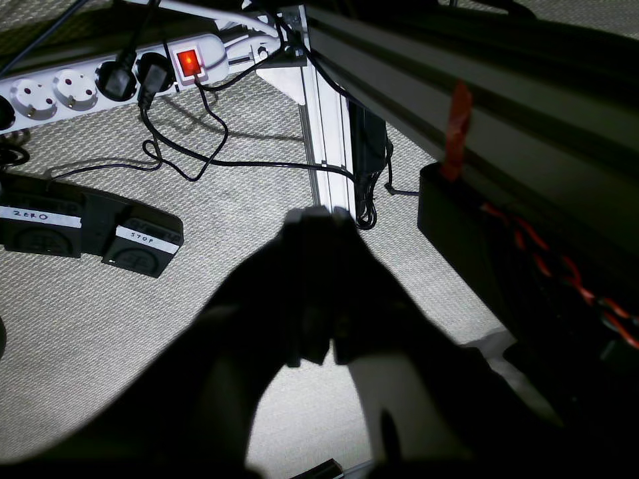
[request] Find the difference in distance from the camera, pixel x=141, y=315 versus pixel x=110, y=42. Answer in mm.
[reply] 245
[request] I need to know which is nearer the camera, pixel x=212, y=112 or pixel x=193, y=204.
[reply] pixel x=212, y=112
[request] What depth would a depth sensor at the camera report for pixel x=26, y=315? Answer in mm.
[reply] 526
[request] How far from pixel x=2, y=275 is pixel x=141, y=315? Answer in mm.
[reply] 190
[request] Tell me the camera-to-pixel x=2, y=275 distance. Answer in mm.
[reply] 476
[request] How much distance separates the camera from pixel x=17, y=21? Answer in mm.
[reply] 324
